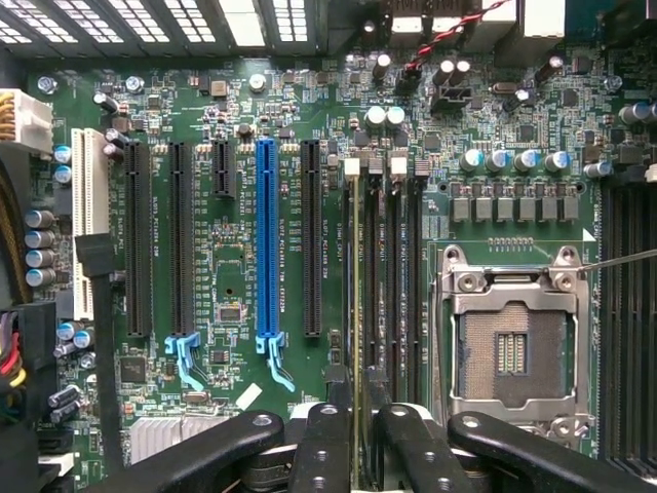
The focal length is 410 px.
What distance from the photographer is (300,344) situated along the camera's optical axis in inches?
7.64

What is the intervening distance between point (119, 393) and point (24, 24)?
0.166m

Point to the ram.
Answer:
(356, 298)

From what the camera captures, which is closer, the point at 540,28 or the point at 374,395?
the point at 374,395

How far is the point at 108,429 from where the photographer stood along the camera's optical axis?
0.189 meters

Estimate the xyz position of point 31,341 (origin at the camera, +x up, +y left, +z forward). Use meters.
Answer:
(-0.039, 0.130, 0.175)

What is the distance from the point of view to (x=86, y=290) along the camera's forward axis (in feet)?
0.590

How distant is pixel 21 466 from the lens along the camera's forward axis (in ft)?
0.530

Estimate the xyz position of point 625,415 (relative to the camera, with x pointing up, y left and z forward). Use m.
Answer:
(-0.079, -0.144, 0.194)

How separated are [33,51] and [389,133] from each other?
17.0cm

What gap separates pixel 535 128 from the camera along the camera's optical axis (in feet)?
0.634

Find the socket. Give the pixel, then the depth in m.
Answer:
[510,348], 0.193 m

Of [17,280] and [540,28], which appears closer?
[540,28]

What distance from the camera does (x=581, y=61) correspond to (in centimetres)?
19.1

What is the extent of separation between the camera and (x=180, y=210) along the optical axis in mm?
186

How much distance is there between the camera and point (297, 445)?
3.60 inches

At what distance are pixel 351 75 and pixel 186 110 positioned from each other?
0.265 ft

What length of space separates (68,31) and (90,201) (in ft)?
0.235
